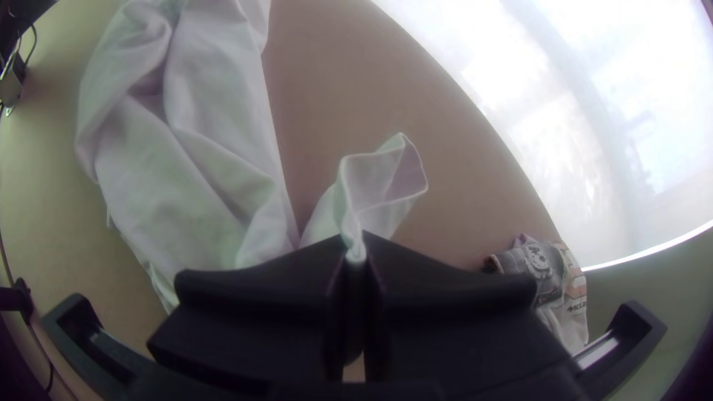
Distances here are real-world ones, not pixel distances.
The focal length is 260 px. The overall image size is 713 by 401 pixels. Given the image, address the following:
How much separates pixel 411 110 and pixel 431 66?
4.87 inches

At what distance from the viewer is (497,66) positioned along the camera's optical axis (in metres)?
0.516

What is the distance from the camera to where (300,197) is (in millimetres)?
238

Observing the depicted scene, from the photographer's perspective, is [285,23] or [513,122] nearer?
[285,23]

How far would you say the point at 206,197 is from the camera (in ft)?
0.538

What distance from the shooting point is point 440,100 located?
0.372 metres

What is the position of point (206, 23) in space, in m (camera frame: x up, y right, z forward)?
(0.148, -0.152, 0.193)

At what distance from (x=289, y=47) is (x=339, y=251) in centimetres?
30.0

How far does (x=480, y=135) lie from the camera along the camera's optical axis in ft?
1.263

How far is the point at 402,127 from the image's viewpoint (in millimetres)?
320

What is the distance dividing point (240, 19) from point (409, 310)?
0.283m

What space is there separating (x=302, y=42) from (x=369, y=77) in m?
0.104

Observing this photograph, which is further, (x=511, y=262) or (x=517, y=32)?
(x=517, y=32)

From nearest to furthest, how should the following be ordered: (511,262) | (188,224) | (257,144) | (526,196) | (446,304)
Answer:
(446,304)
(188,224)
(257,144)
(511,262)
(526,196)

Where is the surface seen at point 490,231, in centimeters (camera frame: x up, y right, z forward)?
(-8.7, 19.0, 32.2)

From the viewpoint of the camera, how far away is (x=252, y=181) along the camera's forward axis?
0.180 meters

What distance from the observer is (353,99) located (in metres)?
0.305

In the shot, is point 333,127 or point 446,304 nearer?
point 446,304

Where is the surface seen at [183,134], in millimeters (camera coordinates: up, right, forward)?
(28, -135, 165)

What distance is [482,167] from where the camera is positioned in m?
0.359

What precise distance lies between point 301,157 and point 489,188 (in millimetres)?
276

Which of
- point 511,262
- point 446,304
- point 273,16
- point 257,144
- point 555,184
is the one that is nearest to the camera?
point 446,304

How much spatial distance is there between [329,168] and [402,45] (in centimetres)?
26.4
